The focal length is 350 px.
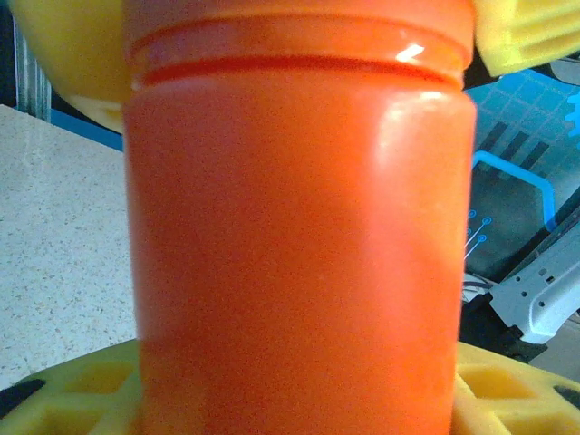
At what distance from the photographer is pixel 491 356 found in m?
0.071

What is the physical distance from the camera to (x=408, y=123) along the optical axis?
4.4cm

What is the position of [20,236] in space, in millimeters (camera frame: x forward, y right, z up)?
(410, -317, -22)

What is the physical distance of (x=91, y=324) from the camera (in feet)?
1.183

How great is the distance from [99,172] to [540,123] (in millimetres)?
735

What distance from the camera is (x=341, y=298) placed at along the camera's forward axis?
0.150 feet

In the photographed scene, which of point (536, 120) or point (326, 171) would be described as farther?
point (536, 120)

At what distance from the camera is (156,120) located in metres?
0.046

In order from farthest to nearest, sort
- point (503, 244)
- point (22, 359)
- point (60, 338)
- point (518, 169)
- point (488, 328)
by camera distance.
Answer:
point (503, 244) > point (518, 169) > point (488, 328) > point (60, 338) > point (22, 359)

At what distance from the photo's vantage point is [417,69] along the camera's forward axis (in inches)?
1.78

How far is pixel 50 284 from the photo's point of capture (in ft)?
1.241

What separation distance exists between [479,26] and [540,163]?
2.380 feet

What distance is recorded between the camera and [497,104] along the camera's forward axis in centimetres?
58.3

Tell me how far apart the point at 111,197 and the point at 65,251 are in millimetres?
127

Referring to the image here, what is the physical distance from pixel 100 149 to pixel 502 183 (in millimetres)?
729

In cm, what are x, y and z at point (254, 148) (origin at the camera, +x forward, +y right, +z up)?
(4.3, -0.4, 0.8)

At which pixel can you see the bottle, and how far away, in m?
[299,254], 0.045 m

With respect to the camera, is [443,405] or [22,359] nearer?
[443,405]
